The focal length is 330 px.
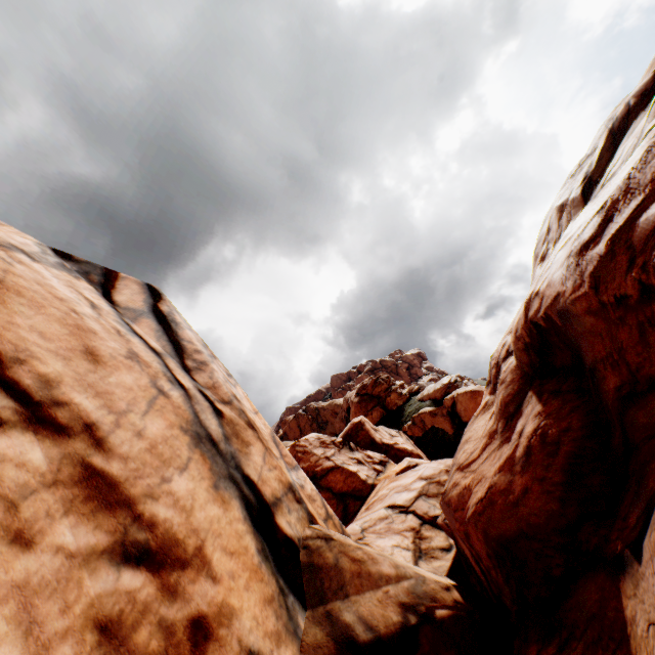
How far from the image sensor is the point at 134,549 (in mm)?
4539

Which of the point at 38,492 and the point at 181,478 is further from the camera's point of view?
the point at 181,478

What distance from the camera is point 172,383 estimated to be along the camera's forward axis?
7.59 m

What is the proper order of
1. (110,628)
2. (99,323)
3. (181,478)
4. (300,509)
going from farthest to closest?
(300,509) > (99,323) > (181,478) > (110,628)

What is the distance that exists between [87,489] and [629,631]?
280 inches

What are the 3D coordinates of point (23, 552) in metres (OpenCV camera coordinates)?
(-3.16, 2.33, 3.40)

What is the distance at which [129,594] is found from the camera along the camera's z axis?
4.14 m

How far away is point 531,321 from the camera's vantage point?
7184 mm

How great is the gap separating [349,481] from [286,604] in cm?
1471

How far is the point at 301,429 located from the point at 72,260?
249 ft

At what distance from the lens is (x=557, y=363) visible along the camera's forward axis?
23.0 ft

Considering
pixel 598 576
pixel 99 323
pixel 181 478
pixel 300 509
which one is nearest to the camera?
pixel 598 576

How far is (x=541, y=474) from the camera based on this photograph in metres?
6.16

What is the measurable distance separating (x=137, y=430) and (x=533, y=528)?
742 cm

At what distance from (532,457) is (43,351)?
8.89m

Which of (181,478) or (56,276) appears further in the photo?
(56,276)

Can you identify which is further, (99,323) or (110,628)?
(99,323)

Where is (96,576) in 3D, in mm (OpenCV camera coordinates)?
(-2788, 3011, 3957)

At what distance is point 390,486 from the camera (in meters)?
16.6

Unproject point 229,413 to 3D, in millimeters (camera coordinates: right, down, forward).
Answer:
(-2705, 2393, 9062)

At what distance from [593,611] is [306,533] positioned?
19.3ft

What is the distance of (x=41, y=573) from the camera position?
3.44m

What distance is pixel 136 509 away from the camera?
16.1ft
